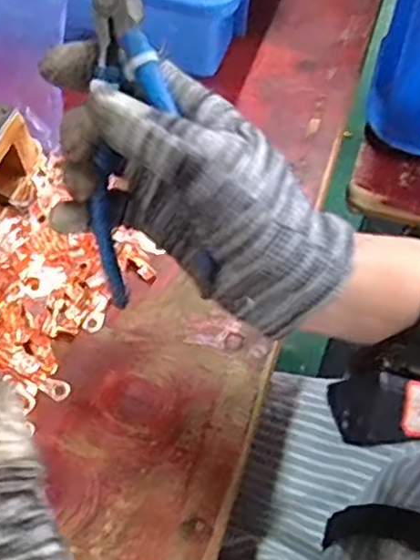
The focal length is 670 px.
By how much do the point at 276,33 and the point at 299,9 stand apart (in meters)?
0.037

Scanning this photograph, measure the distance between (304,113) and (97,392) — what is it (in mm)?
255

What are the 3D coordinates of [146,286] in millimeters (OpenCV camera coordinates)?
(-41, 4, 420)

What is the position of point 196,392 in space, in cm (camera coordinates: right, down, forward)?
(-0.8, 6.4, 38.2)

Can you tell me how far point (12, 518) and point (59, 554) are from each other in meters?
0.019

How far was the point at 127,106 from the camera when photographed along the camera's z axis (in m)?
0.248

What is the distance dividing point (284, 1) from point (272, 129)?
12.3 cm

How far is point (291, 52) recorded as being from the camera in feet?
1.712

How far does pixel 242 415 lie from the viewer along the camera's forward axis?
376 millimetres

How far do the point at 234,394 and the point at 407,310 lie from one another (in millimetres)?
125

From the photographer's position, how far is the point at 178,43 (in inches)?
18.81

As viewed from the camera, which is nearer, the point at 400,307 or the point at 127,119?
the point at 127,119

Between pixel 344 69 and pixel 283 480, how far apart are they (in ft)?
1.069

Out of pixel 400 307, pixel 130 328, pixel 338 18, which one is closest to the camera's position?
pixel 400 307

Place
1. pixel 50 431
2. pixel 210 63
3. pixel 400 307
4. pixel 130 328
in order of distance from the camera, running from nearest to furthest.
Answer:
pixel 400 307 → pixel 50 431 → pixel 130 328 → pixel 210 63

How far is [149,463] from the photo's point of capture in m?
0.361

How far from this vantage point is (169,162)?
0.248 metres

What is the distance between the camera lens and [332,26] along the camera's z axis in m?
0.539

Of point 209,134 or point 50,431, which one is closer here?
point 209,134

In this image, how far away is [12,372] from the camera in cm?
37.9

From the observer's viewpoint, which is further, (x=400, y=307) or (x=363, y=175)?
(x=363, y=175)

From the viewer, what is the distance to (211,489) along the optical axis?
13.89 inches

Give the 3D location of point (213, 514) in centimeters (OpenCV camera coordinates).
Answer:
(0.2, 12.2, 34.6)
